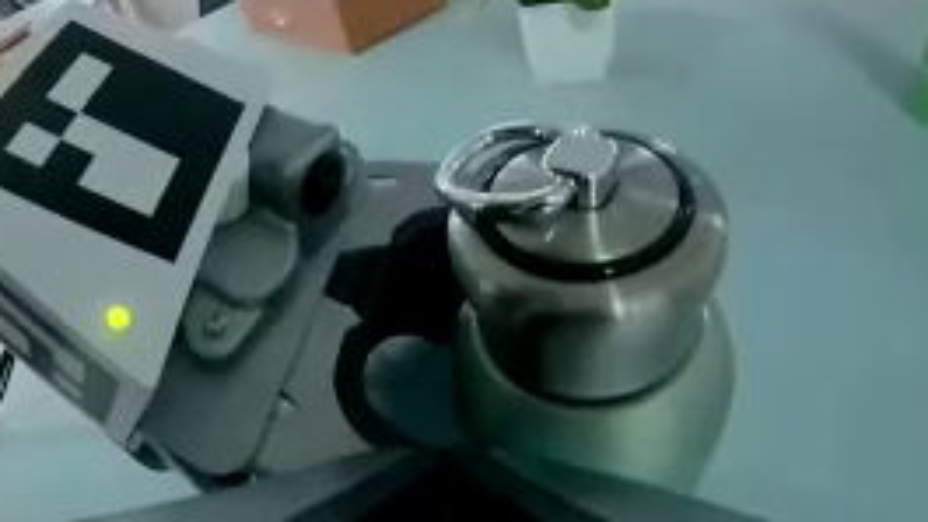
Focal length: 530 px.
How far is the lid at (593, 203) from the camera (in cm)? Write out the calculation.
Actual span ~ 4.4 cm
Opposite edges: (449, 203), (695, 203)
Span in pixels = 695 - 449 = 246 px
Depth = focal length * actual span / span in pixels = 530 * 4.4 / 246 = 9.5 cm
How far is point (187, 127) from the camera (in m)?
0.119
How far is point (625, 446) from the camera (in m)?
0.108
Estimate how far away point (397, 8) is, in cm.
52.7
